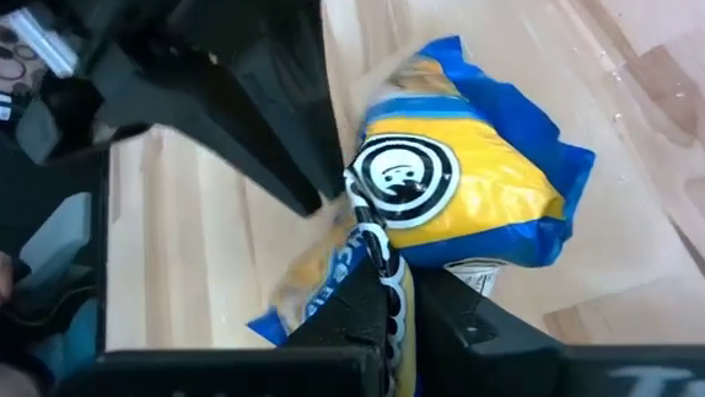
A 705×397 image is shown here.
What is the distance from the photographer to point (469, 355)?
0.182ft

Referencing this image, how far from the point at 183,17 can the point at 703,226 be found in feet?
0.514

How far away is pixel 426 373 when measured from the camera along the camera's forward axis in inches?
3.06

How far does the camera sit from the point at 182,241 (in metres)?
0.273

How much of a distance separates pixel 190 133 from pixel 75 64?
0.046 metres

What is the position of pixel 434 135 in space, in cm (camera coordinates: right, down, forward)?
(2.0, -1.5, 9.8)

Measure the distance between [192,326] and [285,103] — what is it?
0.588 ft

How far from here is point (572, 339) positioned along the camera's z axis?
12.0cm

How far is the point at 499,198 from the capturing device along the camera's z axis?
0.087 metres

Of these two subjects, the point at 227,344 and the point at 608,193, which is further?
the point at 227,344

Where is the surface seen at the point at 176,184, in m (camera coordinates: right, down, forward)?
(-0.128, -0.010, 0.293)

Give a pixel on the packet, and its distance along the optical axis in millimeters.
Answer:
(466, 202), 87 millimeters

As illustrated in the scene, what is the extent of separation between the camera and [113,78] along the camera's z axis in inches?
5.23

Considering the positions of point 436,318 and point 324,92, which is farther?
point 324,92

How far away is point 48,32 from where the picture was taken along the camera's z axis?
135 mm

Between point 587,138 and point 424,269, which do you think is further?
point 587,138

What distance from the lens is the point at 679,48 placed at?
0.117 m

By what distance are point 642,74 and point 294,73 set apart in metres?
0.110
